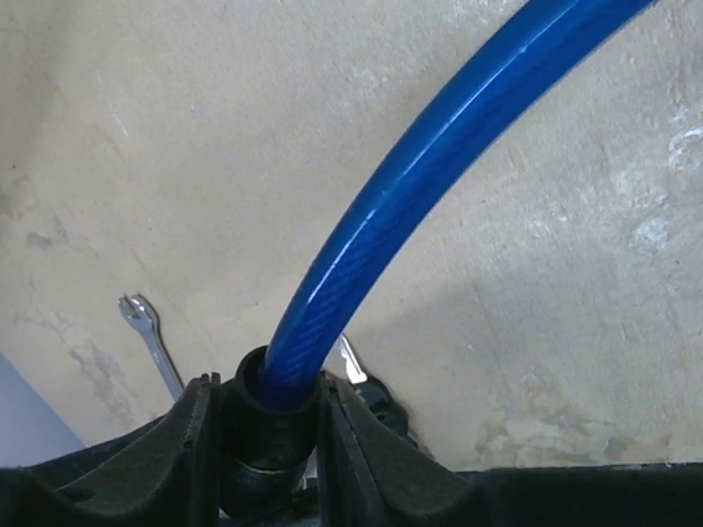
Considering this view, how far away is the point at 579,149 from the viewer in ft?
0.647

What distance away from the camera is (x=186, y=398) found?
0.118m

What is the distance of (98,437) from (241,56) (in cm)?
53.1

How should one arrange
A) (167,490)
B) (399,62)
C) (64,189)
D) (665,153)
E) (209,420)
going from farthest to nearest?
(64,189) > (399,62) > (665,153) > (209,420) > (167,490)

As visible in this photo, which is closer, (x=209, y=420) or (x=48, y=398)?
(x=209, y=420)

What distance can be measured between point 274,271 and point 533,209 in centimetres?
13.9

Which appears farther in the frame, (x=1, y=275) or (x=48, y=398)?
(x=48, y=398)

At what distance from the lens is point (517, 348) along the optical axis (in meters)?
0.255

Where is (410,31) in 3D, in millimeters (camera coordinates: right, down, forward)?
(19, -79, 200)

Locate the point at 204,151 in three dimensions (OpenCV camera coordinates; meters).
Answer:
(-0.073, -0.055, 0.278)

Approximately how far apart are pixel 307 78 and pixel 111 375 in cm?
37.5

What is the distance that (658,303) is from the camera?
0.214m

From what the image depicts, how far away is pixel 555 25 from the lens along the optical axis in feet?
0.268

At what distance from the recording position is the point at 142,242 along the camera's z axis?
349 mm

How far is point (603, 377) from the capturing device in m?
0.243

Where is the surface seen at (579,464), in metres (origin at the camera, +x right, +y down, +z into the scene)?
(0.105, 0.094, 0.276)

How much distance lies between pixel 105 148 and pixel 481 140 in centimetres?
27.9

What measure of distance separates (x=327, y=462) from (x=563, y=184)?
0.138m

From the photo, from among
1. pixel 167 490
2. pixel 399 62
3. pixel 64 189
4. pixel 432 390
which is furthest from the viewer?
pixel 64 189

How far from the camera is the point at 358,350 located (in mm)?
306

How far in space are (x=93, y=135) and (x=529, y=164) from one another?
0.775 feet

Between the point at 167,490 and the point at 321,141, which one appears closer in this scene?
the point at 167,490

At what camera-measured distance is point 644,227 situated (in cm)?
20.2
